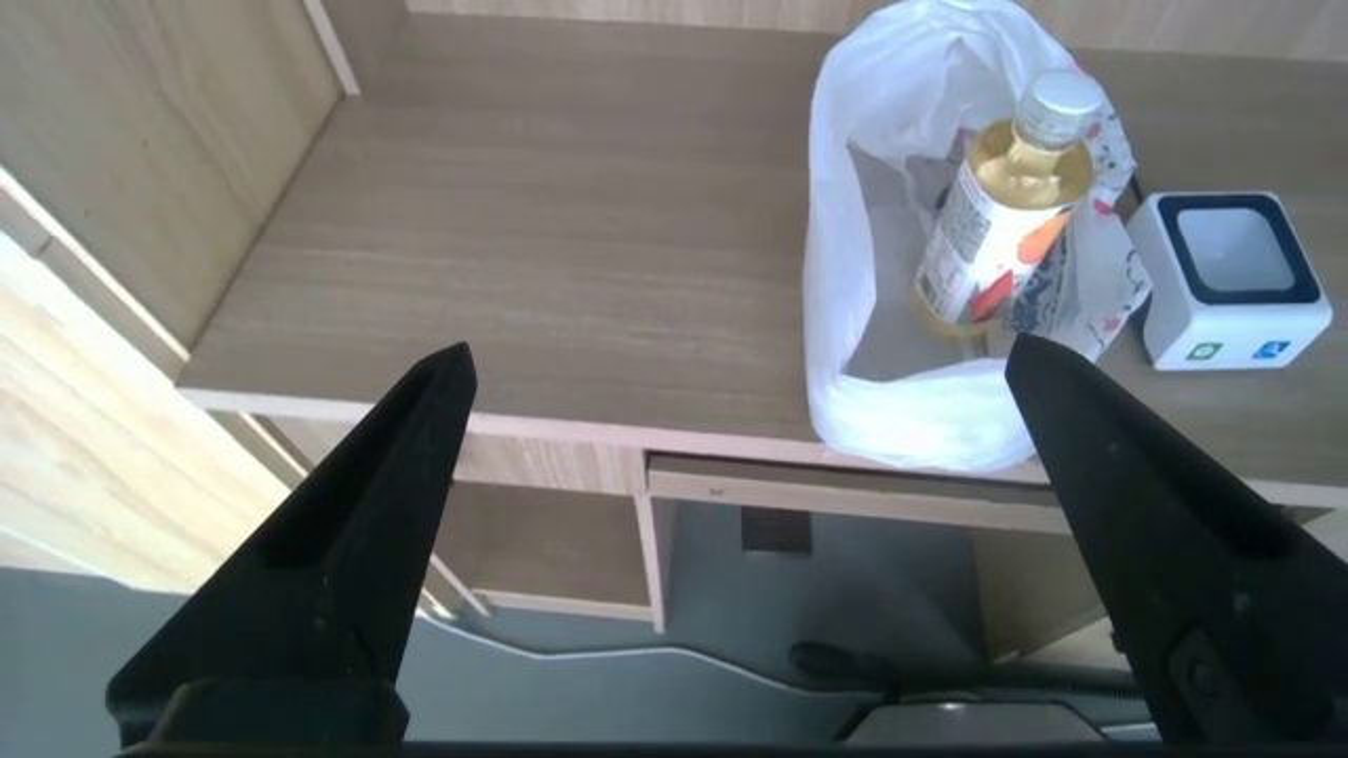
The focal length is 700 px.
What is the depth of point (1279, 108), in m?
0.620
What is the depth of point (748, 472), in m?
0.524
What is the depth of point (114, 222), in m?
0.409
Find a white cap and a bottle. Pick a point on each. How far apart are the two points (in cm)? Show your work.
White cap: pixel (1060, 104), depth: about 34.7 cm
Bottle: pixel (1026, 171), depth: about 37.3 cm
Gap in the image plane: about 2.6 cm
Depth gap = 37.3 - 34.7 = 2.6 cm
Total distance = sqrt(gap in the image plane^2 + depth gap^2) = sqrt(2.6^2 + 2.6^2) = 3.7 cm
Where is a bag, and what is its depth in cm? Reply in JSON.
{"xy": [923, 76], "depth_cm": 50.8}
